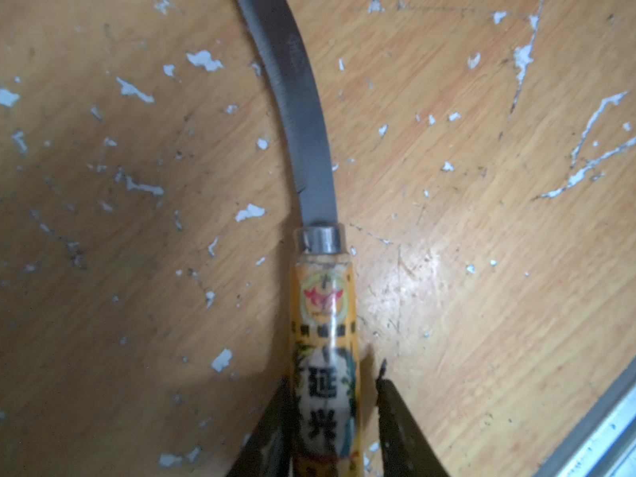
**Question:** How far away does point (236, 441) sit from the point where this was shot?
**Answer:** 95 millimetres

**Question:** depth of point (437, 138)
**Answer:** 97 millimetres

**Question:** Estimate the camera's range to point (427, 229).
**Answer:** 98 millimetres

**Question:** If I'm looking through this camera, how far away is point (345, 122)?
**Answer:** 95 millimetres

